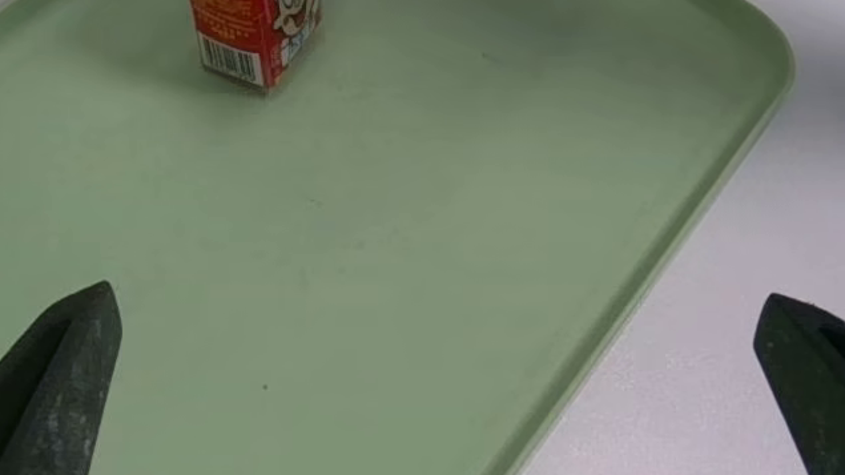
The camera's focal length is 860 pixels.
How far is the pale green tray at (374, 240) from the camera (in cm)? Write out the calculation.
True span ≈ 27.2 cm
Edges: (10, 3), (557, 409)
Apparent span = sqrt((557 - 10)^2 + (409 - 3)^2) = 681 px
Distance = focal length * true span / apparent span = 860 * 27.2 / 681 = 34.3 cm
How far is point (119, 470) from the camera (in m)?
0.28
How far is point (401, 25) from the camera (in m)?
0.38
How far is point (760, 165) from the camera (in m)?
0.38
